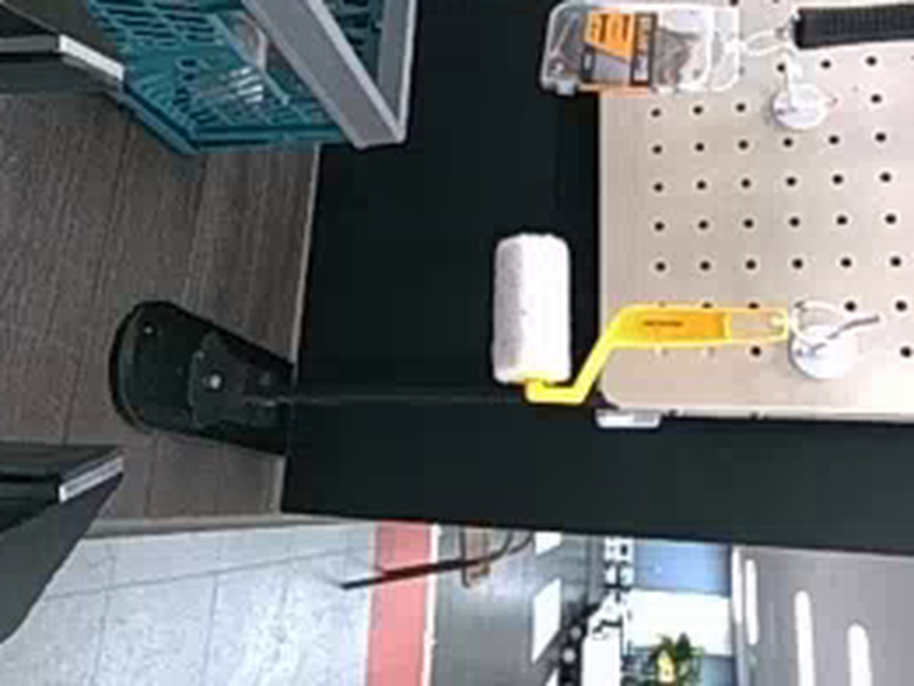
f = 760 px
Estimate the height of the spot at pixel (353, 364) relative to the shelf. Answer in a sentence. It's 5.3 cm up.
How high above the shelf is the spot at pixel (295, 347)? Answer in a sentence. It's 0.0 cm up.
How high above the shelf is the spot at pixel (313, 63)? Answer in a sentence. It's 14.7 cm up.
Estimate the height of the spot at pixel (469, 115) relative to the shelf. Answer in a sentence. Its height is 14.6 cm.
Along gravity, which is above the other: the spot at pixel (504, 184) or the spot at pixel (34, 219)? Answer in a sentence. It's the spot at pixel (504, 184).
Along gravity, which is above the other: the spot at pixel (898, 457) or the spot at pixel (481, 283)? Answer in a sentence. The spot at pixel (898, 457) is higher.
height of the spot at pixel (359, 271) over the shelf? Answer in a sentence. It's 5.1 cm up.
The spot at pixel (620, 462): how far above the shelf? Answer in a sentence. It's 27.2 cm up.
